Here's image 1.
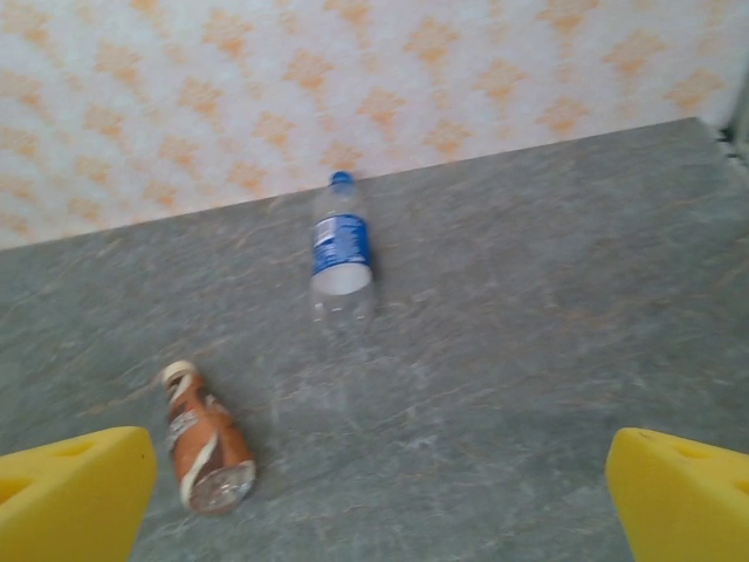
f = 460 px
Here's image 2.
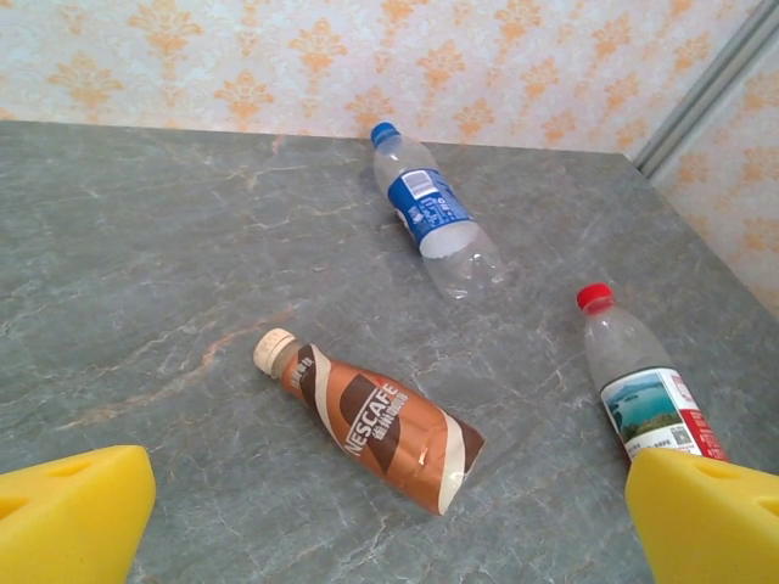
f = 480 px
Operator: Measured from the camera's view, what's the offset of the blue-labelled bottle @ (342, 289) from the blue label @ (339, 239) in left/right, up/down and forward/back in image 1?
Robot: right: 0.5 centimetres, down: 5.4 centimetres and back: 2.5 centimetres
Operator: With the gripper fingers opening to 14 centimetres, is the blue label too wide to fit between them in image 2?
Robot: no
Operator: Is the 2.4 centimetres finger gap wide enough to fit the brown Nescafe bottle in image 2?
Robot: no
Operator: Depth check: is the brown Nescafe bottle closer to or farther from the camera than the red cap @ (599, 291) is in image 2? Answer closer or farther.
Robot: closer
